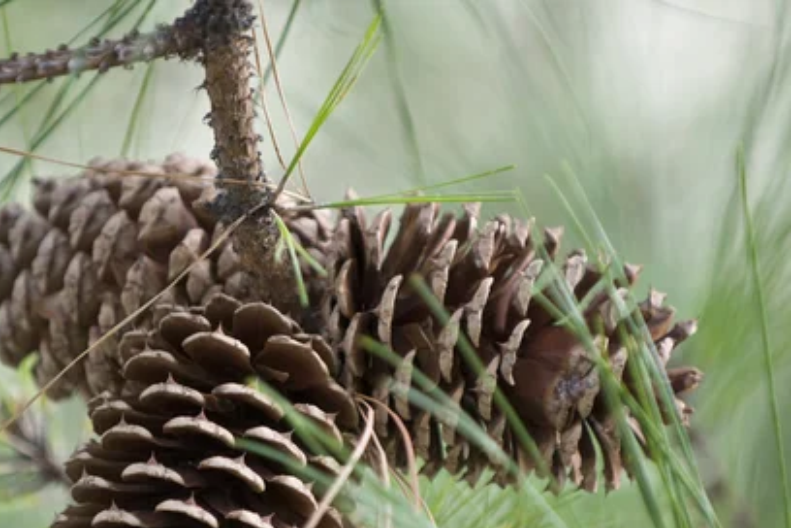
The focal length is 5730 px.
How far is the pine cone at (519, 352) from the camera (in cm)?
151.5
